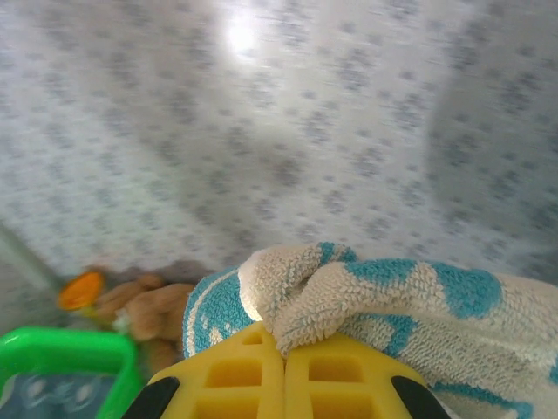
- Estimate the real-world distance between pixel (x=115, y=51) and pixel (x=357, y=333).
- 47.9 cm
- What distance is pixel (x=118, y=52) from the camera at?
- 43.3 cm
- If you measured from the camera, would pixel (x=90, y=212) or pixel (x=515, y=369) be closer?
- pixel (x=515, y=369)
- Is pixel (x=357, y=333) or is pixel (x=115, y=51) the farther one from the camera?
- pixel (x=115, y=51)
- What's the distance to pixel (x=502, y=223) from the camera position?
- 49.9 cm
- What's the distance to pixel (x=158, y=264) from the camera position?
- 72.7 cm
